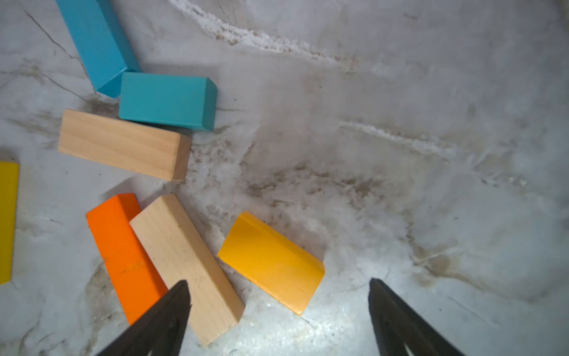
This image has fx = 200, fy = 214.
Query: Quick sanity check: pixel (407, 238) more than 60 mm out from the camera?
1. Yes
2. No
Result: 1
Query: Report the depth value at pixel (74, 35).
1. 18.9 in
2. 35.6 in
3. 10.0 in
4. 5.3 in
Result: 4
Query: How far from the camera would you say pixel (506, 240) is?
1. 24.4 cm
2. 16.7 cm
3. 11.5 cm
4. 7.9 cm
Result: 3
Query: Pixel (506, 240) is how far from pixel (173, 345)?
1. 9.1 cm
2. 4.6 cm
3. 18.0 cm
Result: 3
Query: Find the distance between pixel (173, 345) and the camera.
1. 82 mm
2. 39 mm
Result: 1
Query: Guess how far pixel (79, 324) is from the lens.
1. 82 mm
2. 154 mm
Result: 2
